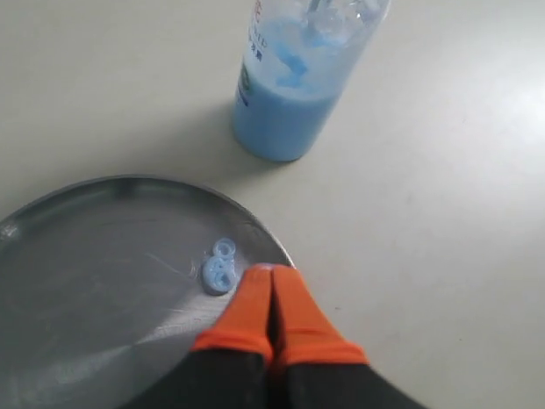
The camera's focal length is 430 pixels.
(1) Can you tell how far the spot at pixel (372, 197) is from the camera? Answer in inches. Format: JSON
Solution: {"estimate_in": 16.1}
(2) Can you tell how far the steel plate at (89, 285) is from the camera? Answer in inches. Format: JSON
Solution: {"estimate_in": 12.7}
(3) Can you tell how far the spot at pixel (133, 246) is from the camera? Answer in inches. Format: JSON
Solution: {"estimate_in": 13.4}
